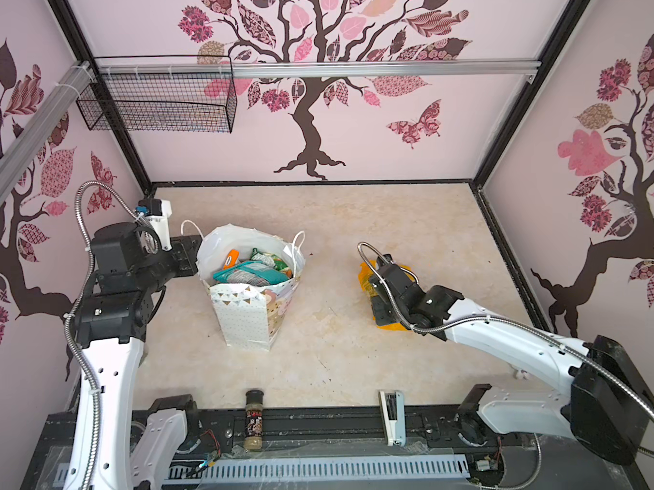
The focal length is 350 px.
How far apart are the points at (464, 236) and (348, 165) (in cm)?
44.5
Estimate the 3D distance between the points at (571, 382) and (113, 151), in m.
1.18
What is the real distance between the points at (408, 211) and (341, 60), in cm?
52.7
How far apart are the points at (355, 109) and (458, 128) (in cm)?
36.1
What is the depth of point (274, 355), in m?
0.86
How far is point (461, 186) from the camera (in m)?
1.25
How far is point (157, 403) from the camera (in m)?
0.67
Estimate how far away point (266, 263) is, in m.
0.89
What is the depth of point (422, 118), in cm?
111.1
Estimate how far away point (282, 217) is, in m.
1.14
